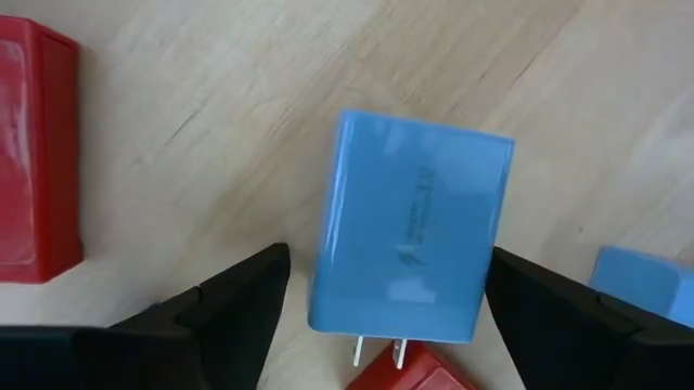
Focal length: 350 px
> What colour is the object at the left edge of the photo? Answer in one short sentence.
The object at the left edge is red.
> The light-blue charger located at column 410, row 238 sideways from the fingers: how far? Tell me briefly.
Should be 0.004m right.
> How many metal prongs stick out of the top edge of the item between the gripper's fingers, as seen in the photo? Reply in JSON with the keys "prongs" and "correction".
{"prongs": 2, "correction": "The prongs stick out of the bottom edge as seen in the photo, not the top."}
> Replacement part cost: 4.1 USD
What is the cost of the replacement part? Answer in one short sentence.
The replacement part costs 4.1 USD.
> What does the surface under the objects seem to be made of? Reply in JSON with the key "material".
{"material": "wood"}
